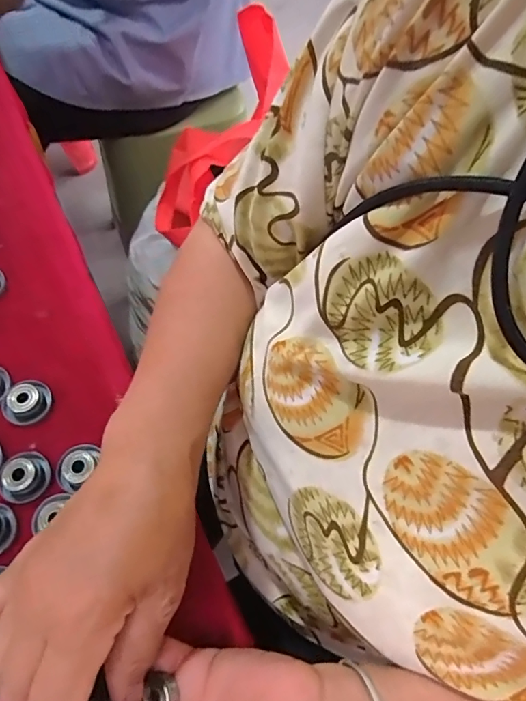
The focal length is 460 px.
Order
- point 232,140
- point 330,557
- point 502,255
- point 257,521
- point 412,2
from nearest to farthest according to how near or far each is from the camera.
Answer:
point 502,255 < point 412,2 < point 330,557 < point 257,521 < point 232,140

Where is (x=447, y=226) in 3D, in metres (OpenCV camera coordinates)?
(0.071, -0.047, 0.185)

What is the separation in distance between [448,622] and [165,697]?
0.467 feet

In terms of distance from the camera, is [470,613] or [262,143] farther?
[262,143]

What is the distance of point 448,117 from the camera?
180mm

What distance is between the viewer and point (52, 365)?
1.144ft

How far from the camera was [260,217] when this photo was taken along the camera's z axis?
26.9cm

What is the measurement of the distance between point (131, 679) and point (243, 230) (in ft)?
0.800

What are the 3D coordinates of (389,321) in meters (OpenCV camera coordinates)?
(0.057, -0.012, 0.213)

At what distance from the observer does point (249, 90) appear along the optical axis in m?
0.988

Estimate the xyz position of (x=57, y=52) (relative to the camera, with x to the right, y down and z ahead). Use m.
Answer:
(-0.332, -0.474, 0.770)

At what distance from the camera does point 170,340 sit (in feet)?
0.930

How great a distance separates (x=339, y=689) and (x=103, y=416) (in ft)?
0.736

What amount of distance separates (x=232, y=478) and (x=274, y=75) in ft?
1.556

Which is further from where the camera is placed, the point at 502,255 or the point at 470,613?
the point at 470,613

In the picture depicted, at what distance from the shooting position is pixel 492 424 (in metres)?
0.186

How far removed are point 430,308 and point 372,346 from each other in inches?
1.29

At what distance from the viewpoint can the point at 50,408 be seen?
32.6cm

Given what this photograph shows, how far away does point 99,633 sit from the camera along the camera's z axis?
17.6 cm

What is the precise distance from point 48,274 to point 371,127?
0.994 ft

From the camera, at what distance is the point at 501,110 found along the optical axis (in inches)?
6.71

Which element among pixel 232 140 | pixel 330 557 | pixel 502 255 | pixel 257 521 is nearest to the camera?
pixel 502 255

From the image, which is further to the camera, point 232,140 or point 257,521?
point 232,140
